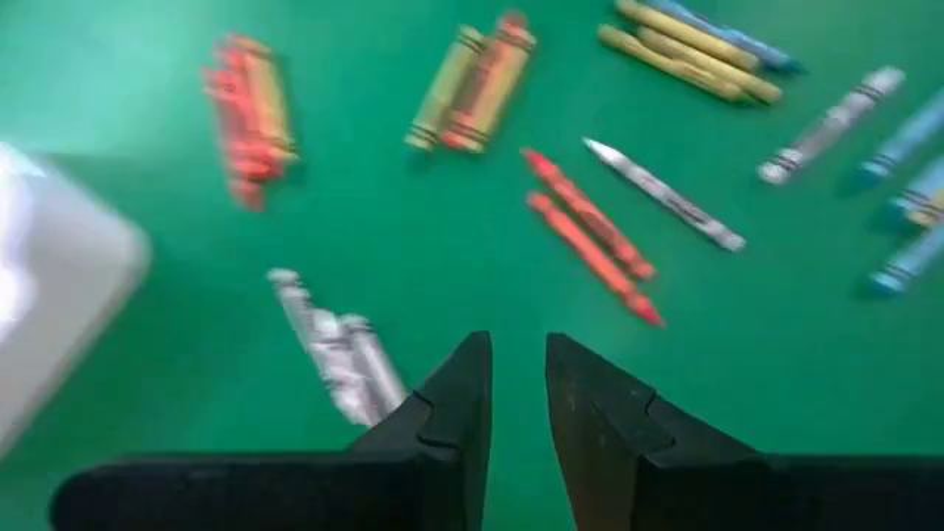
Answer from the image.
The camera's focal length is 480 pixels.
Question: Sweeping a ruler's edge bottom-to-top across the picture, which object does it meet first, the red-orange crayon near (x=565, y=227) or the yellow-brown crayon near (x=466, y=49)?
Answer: the red-orange crayon

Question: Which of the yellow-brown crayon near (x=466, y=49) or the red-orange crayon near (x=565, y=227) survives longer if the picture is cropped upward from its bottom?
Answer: the yellow-brown crayon

